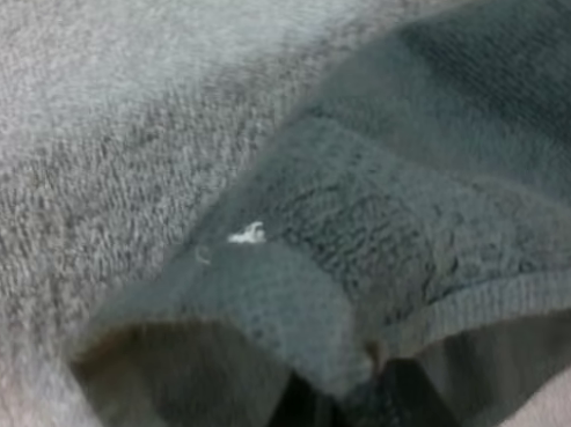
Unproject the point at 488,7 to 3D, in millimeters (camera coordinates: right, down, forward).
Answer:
(76, -77, 264)

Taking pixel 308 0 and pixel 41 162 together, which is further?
pixel 308 0

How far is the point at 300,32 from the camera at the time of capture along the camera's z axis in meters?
0.276

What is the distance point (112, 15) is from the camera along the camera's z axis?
0.833ft

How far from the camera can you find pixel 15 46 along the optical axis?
24.4cm

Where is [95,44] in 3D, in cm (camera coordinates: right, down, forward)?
(-6.5, -5.8, 25.2)

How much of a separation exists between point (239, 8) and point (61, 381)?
0.147 metres

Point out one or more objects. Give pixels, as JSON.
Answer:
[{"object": "towel", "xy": [427, 237]}]

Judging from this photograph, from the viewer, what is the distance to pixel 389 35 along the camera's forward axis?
270 mm

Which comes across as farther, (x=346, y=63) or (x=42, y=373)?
(x=346, y=63)

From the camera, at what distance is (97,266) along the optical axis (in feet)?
0.815

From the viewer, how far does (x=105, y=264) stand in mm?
249

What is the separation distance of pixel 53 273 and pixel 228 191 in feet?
0.218

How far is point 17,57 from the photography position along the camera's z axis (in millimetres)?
244

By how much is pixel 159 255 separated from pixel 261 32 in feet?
0.301

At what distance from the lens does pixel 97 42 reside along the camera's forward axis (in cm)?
25.2

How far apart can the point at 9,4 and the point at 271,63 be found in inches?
3.58
